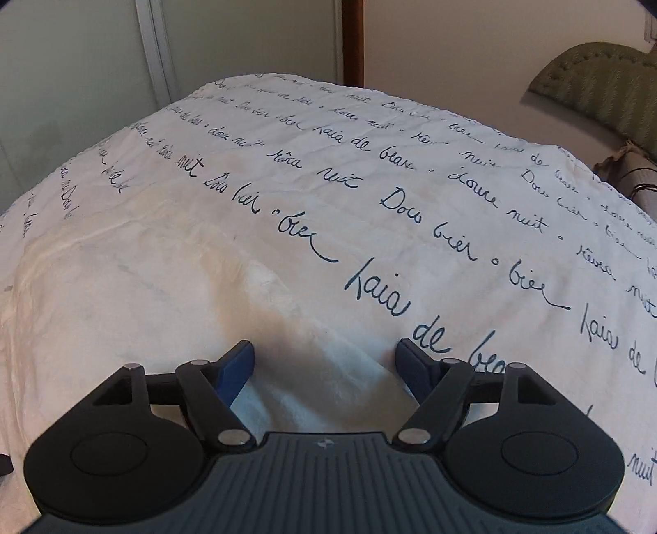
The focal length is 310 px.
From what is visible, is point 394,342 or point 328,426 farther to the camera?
point 394,342

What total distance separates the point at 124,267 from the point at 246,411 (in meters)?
0.135

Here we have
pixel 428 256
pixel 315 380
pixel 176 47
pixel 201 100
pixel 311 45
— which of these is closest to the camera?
pixel 315 380

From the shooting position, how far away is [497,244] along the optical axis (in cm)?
17.5

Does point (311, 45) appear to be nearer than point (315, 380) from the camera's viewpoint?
No

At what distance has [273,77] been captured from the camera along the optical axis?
44.3cm

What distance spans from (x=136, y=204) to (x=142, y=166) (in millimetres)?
73

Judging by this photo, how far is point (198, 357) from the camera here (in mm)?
134

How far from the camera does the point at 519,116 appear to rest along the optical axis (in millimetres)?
822

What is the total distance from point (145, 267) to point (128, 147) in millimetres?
236

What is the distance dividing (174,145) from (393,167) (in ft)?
0.761

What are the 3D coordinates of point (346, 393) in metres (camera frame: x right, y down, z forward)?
(0.008, 0.047, 0.116)

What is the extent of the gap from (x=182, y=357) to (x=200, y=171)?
0.172m

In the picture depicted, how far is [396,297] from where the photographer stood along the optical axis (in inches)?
6.04

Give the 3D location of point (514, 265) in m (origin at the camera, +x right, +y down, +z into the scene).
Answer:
(0.116, -0.006, 0.164)

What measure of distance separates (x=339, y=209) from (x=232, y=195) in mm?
82

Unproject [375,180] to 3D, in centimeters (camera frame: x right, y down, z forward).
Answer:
(3.6, -7.2, 22.0)

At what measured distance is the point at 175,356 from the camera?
13.4cm

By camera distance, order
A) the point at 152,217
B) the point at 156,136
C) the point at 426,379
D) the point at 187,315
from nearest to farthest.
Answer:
the point at 426,379 < the point at 187,315 < the point at 152,217 < the point at 156,136

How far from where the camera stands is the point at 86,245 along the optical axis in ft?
0.613

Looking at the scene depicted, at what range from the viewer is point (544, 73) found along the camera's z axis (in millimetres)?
632

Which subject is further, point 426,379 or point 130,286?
point 130,286

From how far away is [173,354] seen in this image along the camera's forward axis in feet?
0.442
